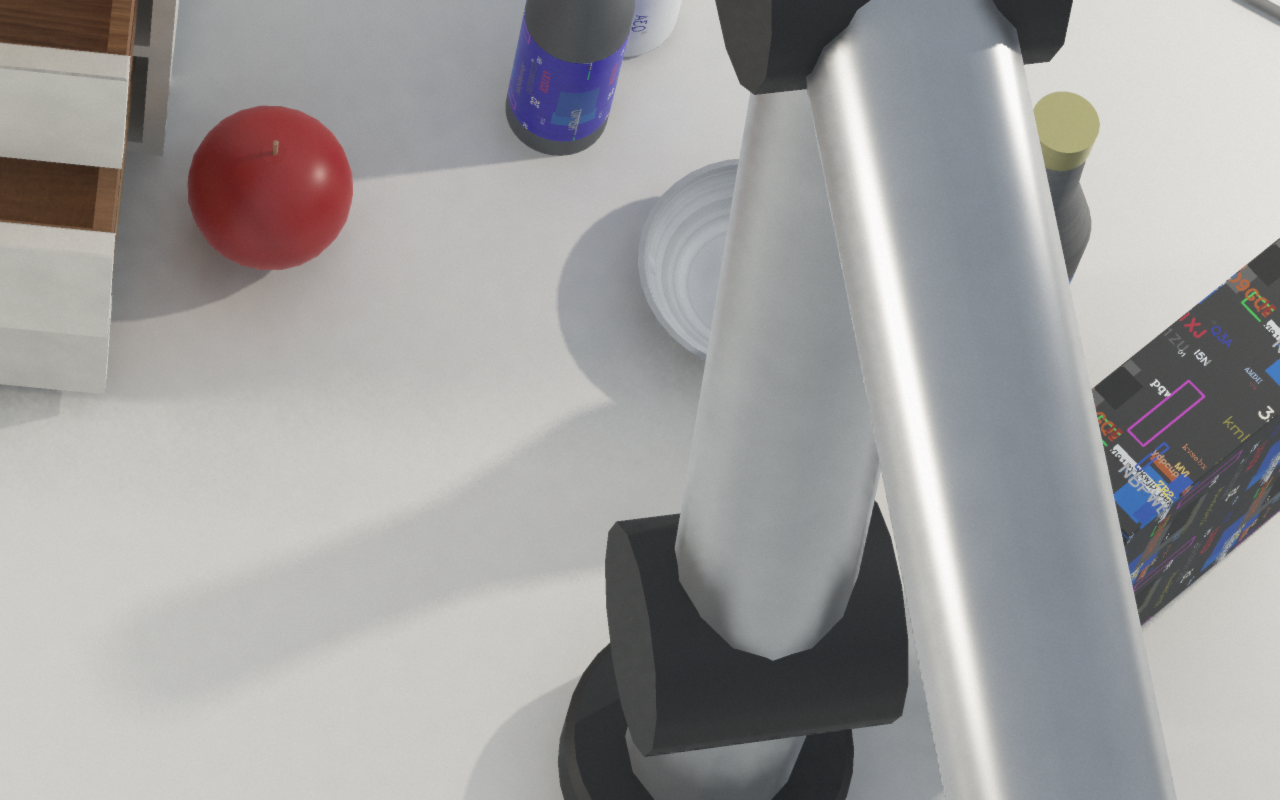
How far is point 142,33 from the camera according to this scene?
93.80 inches

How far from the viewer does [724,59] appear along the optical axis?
253.3cm

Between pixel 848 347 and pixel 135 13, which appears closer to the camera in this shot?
pixel 848 347

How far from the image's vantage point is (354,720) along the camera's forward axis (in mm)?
2368

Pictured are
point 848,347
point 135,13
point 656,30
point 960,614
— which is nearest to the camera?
point 960,614

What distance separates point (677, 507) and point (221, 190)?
255 millimetres

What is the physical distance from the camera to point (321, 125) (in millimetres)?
2428

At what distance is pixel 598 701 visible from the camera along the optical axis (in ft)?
7.705

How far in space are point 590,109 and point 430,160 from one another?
8.4 centimetres

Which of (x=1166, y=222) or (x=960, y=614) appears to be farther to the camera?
(x=1166, y=222)

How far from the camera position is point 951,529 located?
1756 millimetres

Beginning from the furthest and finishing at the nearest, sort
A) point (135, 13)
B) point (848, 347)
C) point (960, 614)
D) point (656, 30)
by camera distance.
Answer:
point (656, 30)
point (135, 13)
point (848, 347)
point (960, 614)

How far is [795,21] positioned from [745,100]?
71.9cm

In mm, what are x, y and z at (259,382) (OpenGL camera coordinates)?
(-175, 8, -2432)

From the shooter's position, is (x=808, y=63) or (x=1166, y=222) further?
(x=1166, y=222)

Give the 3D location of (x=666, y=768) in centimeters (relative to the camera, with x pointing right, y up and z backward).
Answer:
(1.2, -16.0, -229.6)

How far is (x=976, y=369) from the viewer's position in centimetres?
176.5

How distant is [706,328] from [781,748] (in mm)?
273

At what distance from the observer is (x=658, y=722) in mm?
2176

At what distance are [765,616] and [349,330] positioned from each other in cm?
37.4

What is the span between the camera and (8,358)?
237.8cm

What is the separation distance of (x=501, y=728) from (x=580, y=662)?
0.049m

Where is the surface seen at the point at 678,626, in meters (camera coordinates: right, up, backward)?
(0.016, -0.093, -2.166)
